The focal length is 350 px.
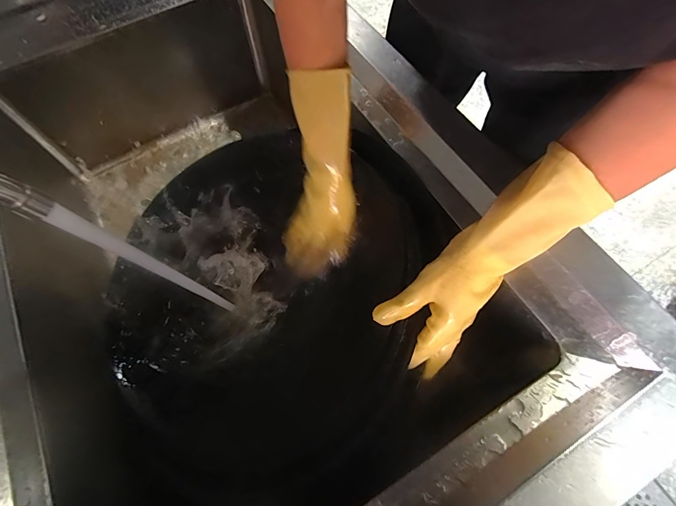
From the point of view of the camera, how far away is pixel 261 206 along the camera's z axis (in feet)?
2.065

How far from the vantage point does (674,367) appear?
13.49 inches

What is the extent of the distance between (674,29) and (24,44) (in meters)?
0.868

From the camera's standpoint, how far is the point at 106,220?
2.399ft

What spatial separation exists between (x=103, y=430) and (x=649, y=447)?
1.968 ft

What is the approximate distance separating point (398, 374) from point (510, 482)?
129 mm

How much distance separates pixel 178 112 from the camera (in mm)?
808

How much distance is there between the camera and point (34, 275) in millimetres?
538

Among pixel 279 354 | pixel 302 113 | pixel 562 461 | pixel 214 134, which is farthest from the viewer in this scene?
pixel 214 134

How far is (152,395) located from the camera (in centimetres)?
49.3

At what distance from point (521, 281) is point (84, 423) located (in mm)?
582

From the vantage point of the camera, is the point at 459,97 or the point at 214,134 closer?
the point at 459,97

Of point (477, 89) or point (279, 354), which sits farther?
point (477, 89)

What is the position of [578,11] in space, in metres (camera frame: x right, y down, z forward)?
(0.163, -0.164, 0.238)

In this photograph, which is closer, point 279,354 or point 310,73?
point 310,73

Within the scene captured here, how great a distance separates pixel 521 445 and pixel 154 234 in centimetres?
60.1

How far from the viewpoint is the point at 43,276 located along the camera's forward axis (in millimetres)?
553

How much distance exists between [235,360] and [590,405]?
0.444 m

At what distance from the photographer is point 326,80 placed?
405 millimetres

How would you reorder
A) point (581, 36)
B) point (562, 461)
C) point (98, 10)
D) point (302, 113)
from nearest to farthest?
1. point (581, 36)
2. point (562, 461)
3. point (302, 113)
4. point (98, 10)

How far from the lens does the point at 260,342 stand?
1.793ft

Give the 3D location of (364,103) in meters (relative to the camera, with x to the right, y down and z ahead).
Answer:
(0.037, -0.218, 0.502)

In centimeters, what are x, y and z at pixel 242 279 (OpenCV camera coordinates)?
(-16.5, 4.5, 58.6)
